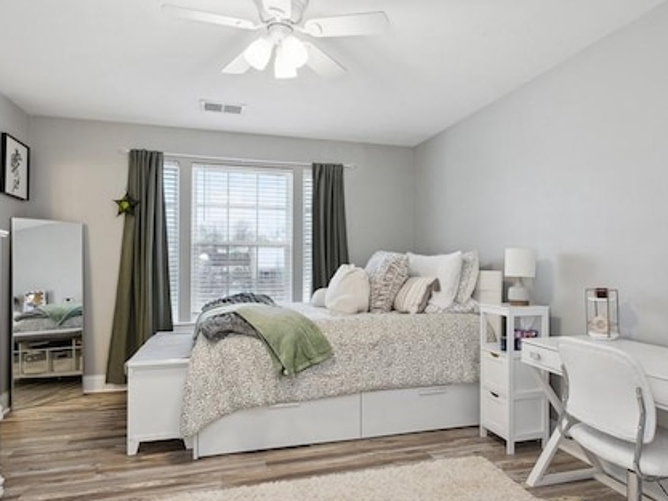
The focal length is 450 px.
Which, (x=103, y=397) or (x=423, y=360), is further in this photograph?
(x=103, y=397)

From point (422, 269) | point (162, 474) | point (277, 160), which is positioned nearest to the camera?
point (162, 474)

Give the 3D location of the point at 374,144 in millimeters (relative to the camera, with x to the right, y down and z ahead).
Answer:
(457, -1171, 5113)

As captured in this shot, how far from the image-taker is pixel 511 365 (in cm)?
279

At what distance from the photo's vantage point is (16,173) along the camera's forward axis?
3.90 meters

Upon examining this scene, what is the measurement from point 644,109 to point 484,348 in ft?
5.53

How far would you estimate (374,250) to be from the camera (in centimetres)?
507

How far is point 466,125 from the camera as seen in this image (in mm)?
4157

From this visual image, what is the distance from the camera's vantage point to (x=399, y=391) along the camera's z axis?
3.05 meters

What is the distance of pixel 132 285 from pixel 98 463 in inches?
77.1

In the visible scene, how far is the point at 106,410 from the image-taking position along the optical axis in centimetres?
362

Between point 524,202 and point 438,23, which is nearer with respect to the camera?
point 438,23

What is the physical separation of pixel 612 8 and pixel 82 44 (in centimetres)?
302

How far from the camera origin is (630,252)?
2467 mm

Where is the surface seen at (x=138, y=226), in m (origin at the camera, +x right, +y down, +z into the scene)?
(-1.85, -0.22, 4.33)

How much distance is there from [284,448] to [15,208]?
3094mm

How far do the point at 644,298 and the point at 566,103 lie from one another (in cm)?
137

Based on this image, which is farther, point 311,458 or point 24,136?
point 24,136

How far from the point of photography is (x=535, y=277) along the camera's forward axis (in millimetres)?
3270

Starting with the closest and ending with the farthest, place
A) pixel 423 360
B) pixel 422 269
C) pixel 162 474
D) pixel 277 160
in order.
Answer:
pixel 162 474, pixel 423 360, pixel 422 269, pixel 277 160

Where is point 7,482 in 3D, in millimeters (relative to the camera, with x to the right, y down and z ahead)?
(-1755, 1255, 2397)

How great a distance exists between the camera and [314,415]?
114 inches

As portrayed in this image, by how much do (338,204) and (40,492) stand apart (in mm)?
3485
